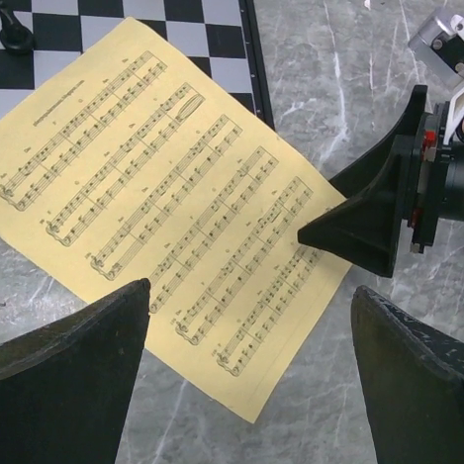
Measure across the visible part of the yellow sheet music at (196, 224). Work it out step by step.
Physical size ≈ 29.7 cm
Opposite edges: (27, 97), (318, 317)
Size in the image = √((318 - 27)² + (317 - 97)²) = 365 px
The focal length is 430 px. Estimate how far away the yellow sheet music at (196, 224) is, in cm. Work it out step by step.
Depth = focal length · physical size / size in the image = 430 · 29.7 / 365 = 35.0 cm
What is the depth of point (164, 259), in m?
0.346
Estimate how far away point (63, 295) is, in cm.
32.4
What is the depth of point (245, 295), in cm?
36.1
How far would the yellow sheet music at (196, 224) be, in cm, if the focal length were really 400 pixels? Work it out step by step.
Depth = focal length · physical size / size in the image = 400 · 29.7 / 365 = 32.5 cm
